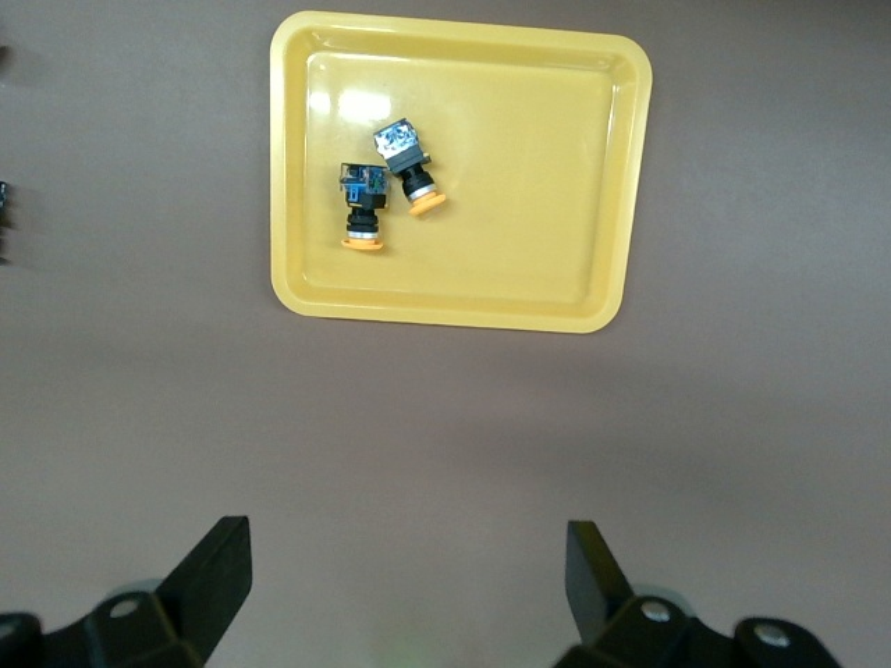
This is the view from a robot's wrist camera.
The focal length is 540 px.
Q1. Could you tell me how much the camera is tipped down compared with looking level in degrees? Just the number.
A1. 77

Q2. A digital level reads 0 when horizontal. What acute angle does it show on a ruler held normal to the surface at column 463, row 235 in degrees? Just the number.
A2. 90

